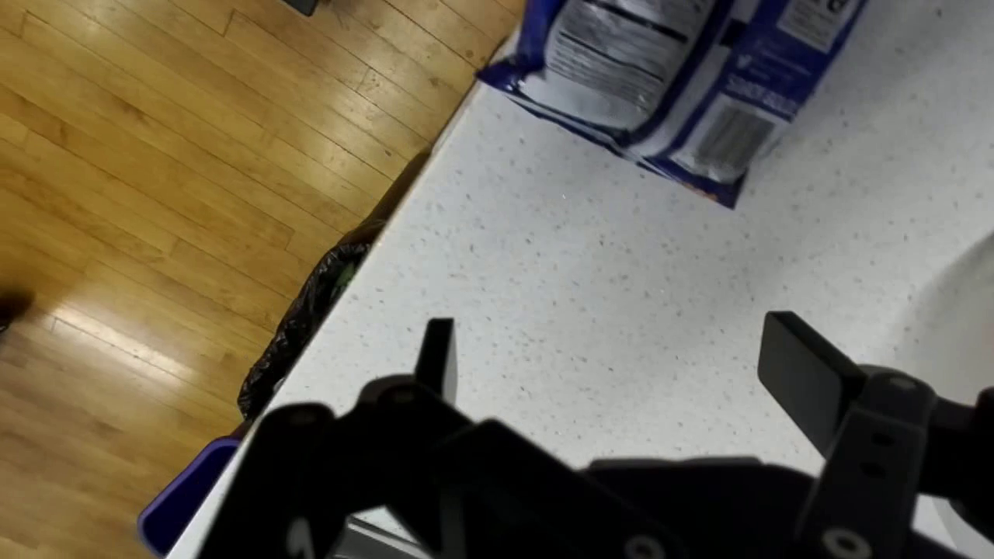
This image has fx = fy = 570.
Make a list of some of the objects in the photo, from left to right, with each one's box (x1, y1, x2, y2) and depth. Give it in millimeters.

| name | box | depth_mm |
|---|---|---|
| purple plastic bin | [137, 436, 240, 557] | 942 |
| black trash bag | [237, 234, 371, 421] | 738 |
| blue snack bag | [478, 0, 865, 207] | 216 |

